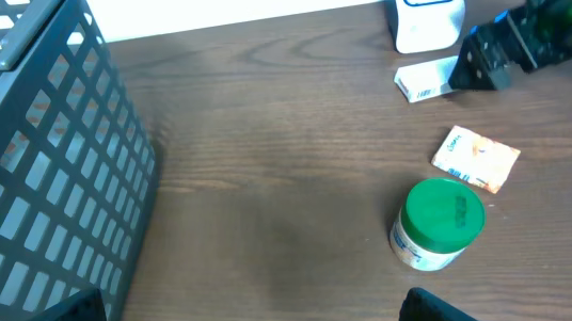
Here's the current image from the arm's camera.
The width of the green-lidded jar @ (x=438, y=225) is 6.4 cm.
